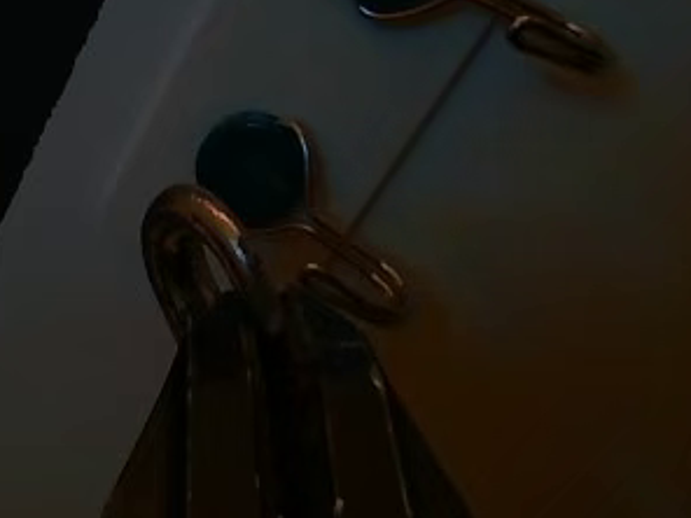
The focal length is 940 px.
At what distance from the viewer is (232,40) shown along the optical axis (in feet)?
0.519

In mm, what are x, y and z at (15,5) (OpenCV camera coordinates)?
(-64, -50, 175)

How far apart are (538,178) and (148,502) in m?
0.089

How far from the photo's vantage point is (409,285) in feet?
0.493

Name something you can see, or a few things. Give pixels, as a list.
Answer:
- key ring (187, 243)

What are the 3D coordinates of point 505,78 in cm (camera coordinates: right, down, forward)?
(2.4, -2.7, 14.6)

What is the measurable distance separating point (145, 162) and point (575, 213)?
75 mm

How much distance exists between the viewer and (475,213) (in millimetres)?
149

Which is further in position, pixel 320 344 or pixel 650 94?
pixel 650 94

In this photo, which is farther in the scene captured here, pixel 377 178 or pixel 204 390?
pixel 377 178

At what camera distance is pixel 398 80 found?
15.1 cm

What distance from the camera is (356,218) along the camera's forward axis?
15.5 centimetres

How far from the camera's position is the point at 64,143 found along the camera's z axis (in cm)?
17.5

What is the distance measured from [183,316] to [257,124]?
0.048 m

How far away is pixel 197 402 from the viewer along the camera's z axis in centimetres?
8.5

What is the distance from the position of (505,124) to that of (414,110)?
0.56 inches

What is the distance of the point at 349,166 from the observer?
0.155 m
